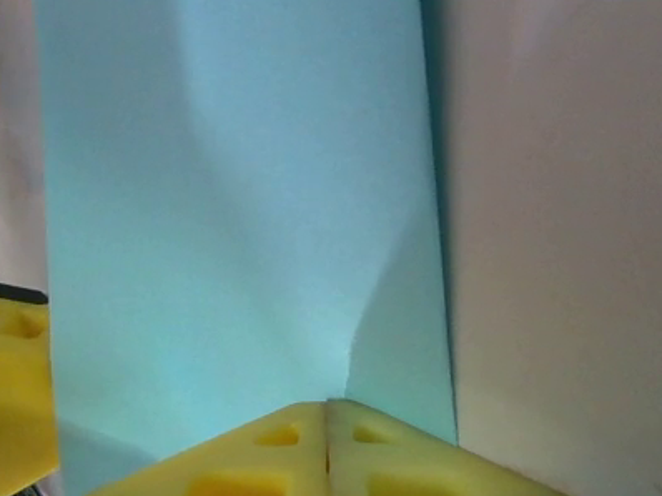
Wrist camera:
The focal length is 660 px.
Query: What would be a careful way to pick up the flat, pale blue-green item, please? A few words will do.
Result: Gently grip it by one edge.
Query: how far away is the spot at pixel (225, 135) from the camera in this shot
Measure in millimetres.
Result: The distance from the camera to the spot at pixel (225, 135) is 86 mm.
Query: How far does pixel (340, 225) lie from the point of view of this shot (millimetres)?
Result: The depth at pixel (340, 225) is 77 mm.
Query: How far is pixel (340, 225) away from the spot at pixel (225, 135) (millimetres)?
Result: Straight-line distance, pixel (340, 225) to the spot at pixel (225, 135): 21 mm.
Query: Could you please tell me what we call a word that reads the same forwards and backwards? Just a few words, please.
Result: A palindrome
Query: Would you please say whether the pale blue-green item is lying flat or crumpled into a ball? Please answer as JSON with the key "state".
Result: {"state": "lying flat"}
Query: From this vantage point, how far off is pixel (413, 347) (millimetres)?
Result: The camera is separated from pixel (413, 347) by 76 mm.
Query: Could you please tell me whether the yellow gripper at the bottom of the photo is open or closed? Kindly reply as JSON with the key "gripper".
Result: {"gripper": "closed"}
